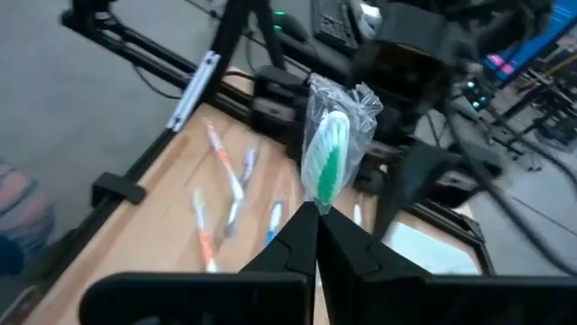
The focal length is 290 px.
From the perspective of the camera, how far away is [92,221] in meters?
0.349

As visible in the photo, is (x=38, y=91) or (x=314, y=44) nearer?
(x=314, y=44)

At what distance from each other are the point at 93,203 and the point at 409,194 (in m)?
0.375

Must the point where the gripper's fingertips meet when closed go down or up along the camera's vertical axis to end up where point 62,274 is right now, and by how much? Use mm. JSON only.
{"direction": "down", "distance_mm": 98}

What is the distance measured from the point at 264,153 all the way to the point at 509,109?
5315mm

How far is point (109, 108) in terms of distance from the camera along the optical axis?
1499mm

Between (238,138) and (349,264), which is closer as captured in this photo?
(349,264)

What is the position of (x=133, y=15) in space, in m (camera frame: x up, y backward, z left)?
(1.098, -2.157, 1.150)

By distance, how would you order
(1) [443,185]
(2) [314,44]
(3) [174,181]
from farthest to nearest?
(2) [314,44] → (3) [174,181] → (1) [443,185]

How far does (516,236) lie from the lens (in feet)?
9.387

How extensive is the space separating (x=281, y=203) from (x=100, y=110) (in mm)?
1389

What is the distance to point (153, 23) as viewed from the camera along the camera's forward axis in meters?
2.209

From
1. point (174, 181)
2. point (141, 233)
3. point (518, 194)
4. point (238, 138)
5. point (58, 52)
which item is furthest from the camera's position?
point (518, 194)

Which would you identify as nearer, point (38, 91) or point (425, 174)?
point (425, 174)

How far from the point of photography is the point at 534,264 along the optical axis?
8.789 ft

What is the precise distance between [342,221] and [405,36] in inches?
5.56

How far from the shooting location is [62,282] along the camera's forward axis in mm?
300

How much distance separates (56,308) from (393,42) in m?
0.378

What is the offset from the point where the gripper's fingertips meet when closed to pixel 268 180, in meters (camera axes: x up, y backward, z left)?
(-0.011, -0.421, 0.047)

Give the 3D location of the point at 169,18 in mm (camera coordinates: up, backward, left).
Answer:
(1173, -2352, 967)

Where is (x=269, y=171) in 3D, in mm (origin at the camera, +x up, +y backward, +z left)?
(-14, -545, 36)

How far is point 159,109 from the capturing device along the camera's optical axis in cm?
165.4

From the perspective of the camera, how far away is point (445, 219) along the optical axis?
2.345 feet

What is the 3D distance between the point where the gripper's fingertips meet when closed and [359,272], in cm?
5.0

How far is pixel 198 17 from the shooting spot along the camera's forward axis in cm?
258.1

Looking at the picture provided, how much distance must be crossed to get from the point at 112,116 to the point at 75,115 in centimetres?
15.4

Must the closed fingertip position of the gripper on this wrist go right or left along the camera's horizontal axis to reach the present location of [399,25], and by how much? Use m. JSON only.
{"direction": "right", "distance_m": 0.058}
